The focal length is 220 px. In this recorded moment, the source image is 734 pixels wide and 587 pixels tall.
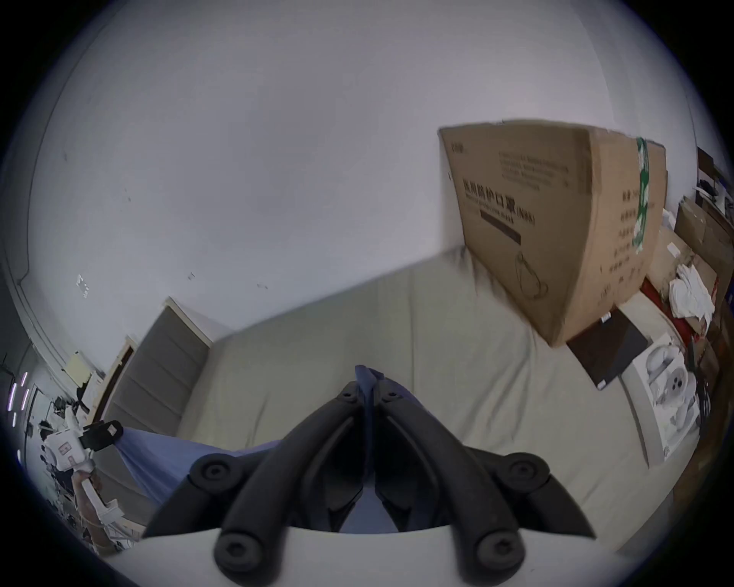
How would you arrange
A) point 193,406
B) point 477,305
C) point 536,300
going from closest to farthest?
point 536,300, point 477,305, point 193,406

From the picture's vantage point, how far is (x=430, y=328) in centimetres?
63.0

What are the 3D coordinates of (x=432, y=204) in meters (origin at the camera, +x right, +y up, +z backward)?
(0.258, 0.355, -0.789)

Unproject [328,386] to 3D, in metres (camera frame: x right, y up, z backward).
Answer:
(-0.113, -0.275, -0.600)

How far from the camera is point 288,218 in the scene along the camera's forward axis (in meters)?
0.773

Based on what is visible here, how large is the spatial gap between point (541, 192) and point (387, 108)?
0.572 metres

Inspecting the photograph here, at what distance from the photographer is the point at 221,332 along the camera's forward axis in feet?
3.558

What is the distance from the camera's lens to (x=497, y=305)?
58.9cm

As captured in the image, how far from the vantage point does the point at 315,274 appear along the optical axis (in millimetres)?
930

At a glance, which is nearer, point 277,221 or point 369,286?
point 277,221

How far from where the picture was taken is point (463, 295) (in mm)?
677

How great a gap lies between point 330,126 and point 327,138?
1.85 inches

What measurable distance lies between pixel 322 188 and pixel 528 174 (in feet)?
2.130

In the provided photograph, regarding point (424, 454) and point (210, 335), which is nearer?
point (424, 454)

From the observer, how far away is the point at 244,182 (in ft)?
2.172

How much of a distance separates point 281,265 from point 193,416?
82.5 cm

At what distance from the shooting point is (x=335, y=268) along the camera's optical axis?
3.028 feet

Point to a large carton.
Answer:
[556,239]
